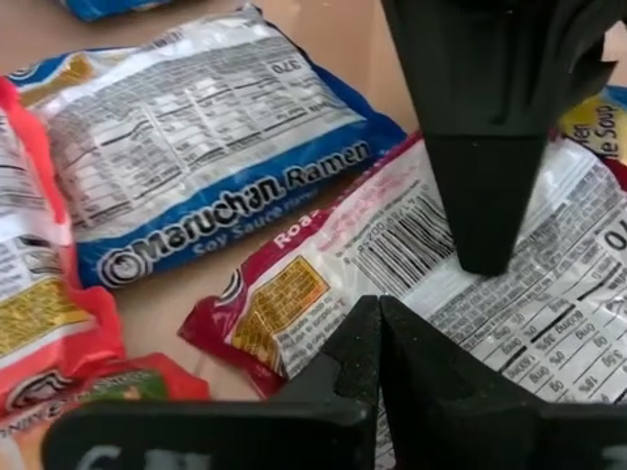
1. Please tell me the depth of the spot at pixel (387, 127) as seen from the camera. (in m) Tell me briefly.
About 0.177 m from the camera.
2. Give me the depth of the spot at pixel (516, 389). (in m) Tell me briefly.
Approximately 0.060 m.
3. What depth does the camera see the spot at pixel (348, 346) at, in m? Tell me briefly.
Around 0.075 m.
